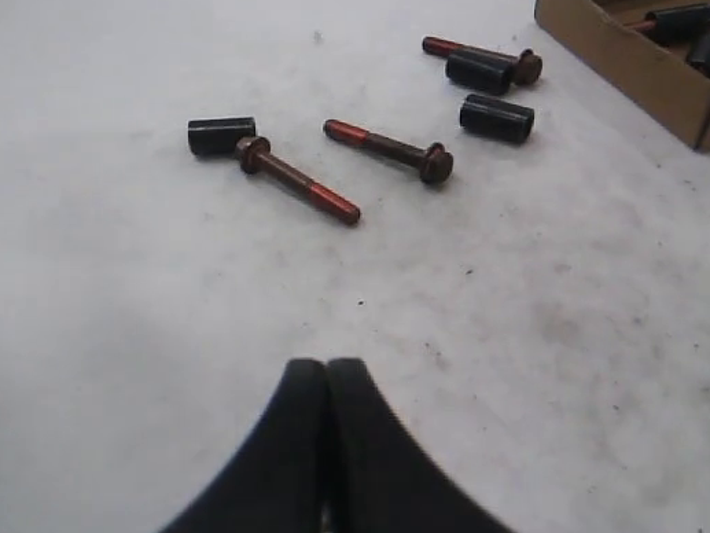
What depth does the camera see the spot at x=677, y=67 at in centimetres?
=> 33.0 cm
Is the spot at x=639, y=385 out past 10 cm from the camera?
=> yes
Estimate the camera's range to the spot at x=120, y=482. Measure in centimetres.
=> 23.2 cm
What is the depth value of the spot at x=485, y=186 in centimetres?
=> 32.7 cm
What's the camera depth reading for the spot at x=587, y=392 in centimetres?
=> 25.1 cm
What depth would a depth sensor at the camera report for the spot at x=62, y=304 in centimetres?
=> 28.5 cm
